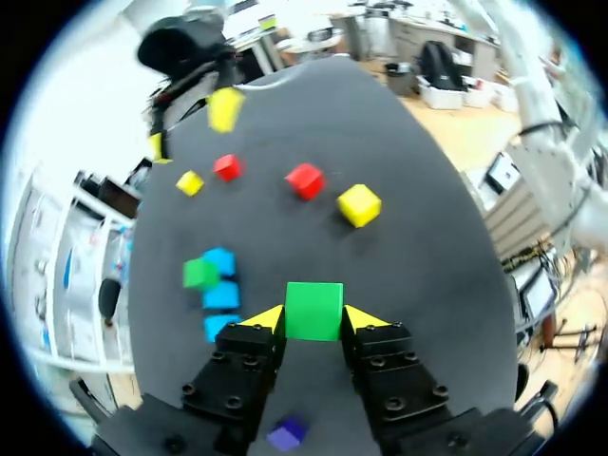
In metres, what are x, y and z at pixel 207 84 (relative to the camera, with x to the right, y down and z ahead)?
(-1.542, -2.157, 2.006)

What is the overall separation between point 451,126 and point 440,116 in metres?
0.149

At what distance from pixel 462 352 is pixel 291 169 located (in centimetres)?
33.3

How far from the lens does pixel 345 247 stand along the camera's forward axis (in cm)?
22.4

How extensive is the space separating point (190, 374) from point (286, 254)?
248mm

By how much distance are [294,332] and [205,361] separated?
222mm

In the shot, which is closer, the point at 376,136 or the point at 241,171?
the point at 376,136

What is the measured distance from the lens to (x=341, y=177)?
0.261 meters

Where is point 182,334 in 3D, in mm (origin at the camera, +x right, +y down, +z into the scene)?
(-201, 158, 230)

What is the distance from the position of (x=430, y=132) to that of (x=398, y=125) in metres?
1.300

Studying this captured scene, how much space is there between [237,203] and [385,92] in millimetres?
362

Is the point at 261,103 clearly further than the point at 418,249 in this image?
Yes

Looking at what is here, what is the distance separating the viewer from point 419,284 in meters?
0.188

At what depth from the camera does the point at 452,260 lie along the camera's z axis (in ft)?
0.610

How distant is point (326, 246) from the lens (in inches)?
9.06

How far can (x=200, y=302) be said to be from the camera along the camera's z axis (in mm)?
243

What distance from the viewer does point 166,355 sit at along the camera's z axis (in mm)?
221

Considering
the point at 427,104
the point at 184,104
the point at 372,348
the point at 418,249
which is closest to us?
the point at 372,348

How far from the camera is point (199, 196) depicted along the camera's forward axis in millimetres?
324

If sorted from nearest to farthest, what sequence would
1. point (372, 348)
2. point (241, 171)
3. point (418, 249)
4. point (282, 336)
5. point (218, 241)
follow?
1. point (372, 348)
2. point (282, 336)
3. point (418, 249)
4. point (218, 241)
5. point (241, 171)

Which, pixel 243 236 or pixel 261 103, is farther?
pixel 261 103

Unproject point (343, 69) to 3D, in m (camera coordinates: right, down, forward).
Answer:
(0.079, -0.428, 0.395)

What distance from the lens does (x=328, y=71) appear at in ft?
1.326
